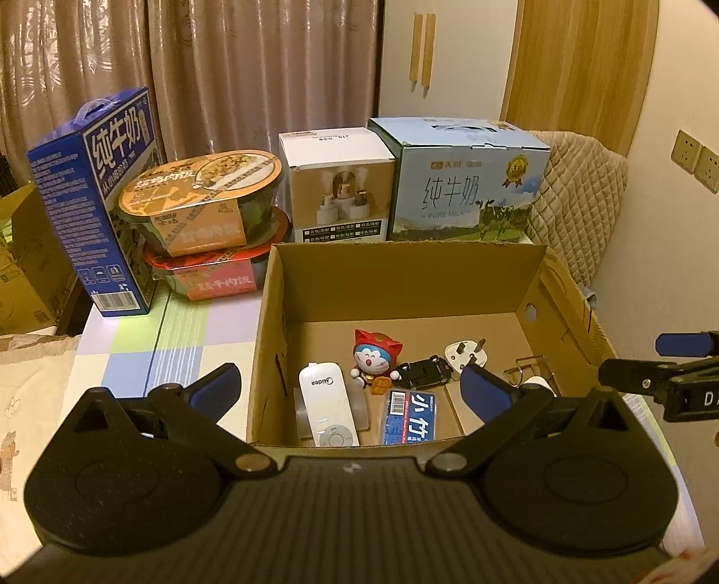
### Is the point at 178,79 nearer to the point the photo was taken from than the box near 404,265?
no

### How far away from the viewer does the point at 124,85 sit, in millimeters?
It's roughly 903 mm from the lens.

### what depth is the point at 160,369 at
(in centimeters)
Approximately 36 cm.

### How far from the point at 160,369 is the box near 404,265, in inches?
Roughly 13 in.

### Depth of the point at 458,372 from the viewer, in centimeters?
It's about 36 cm away.

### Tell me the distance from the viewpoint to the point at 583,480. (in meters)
0.04 m or so.

